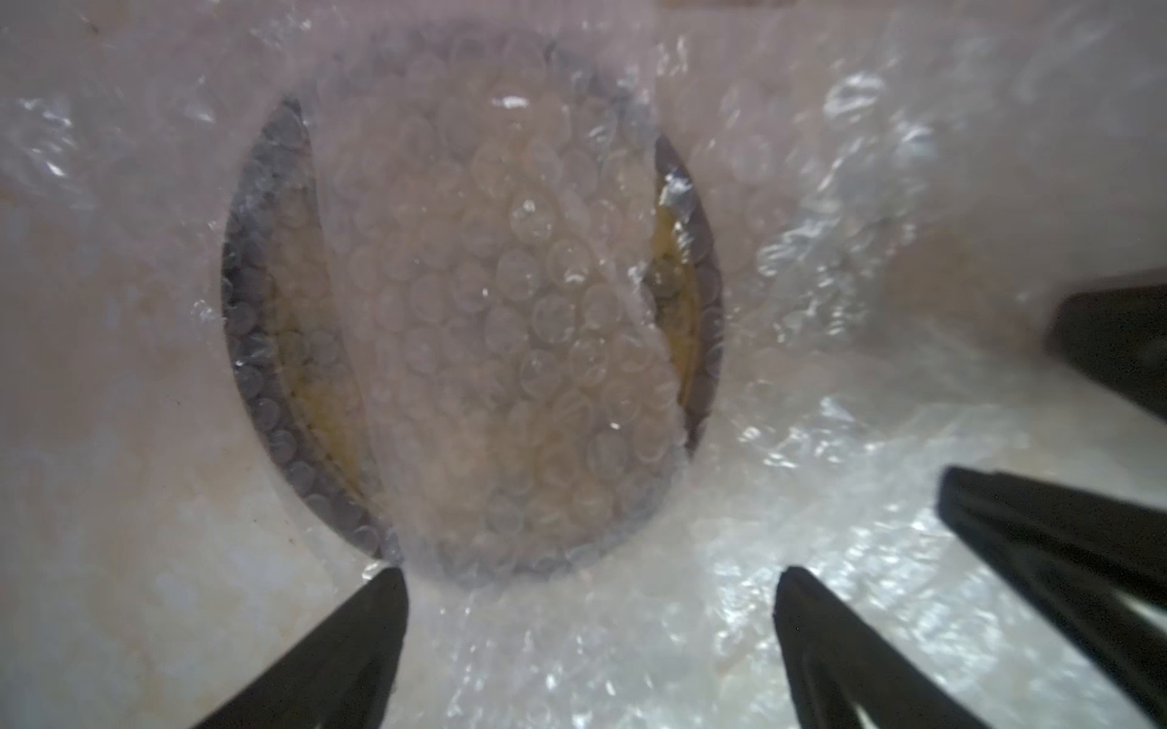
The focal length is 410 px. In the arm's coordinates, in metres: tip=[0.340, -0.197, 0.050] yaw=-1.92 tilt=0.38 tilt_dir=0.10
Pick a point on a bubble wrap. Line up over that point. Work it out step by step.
Bubble wrap: at (921, 153)
Where the gripper would land: (609, 506)
Gap right in the image ~ 0.081 m
Gap up in the image ~ 0.099 m
Image right, in the arm's axes = (cos(yaw), sin(yaw)) = (cos(-1.92), sin(-1.92)) = (-0.342, -0.940)
Image up, in the arm's axes = (-sin(yaw), cos(yaw)) = (0.940, -0.342)
Move = gap right * image right + gap up * image up = 0.081 * (-0.342, -0.940) + 0.099 * (0.940, -0.342) = (0.065, -0.110) m
New position = tip + move = (0.340, -0.197) + (0.065, -0.110) = (0.405, -0.307) m
Distance to move = sqrt(0.065**2 + (-0.110)**2) = 0.128 m
Lined up to begin with (within 0.02 m)? 0.128 >= 0.02, so no
